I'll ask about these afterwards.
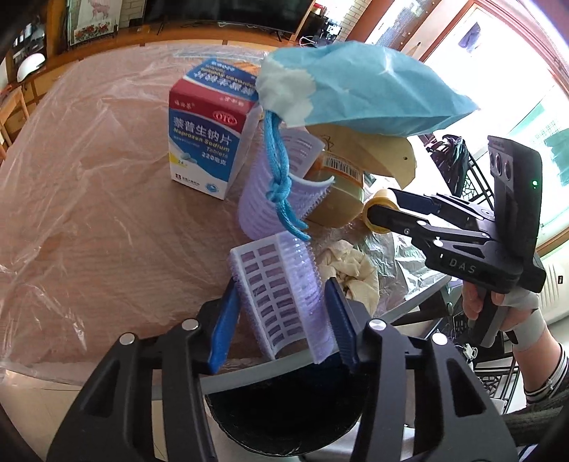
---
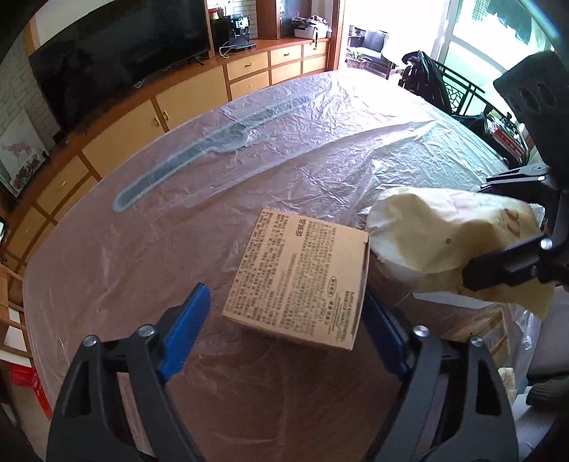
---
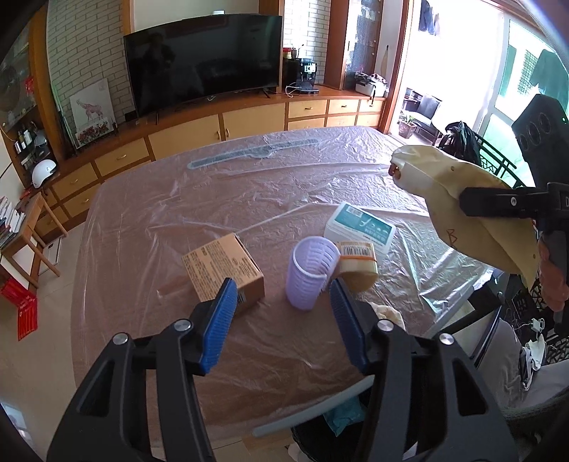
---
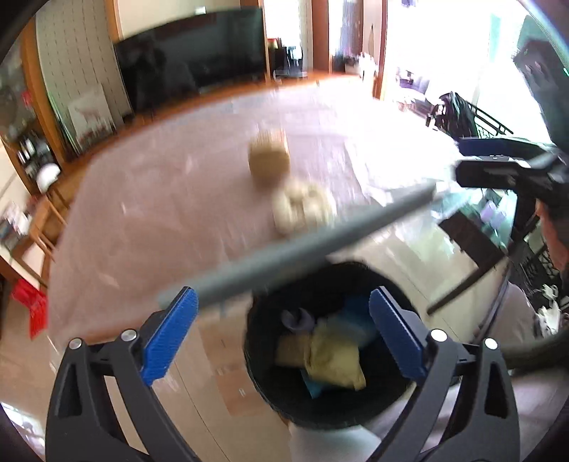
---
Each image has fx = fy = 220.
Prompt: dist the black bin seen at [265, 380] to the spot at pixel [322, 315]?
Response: About 15.8 cm

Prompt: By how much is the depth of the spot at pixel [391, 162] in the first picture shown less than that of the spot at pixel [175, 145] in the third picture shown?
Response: 124.9 cm

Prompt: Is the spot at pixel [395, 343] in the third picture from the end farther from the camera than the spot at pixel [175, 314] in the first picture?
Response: No

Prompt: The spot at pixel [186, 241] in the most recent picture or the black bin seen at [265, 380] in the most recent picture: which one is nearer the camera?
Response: The spot at pixel [186, 241] in the most recent picture

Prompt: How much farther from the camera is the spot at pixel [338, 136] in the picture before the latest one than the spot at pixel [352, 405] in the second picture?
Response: 35.3 cm

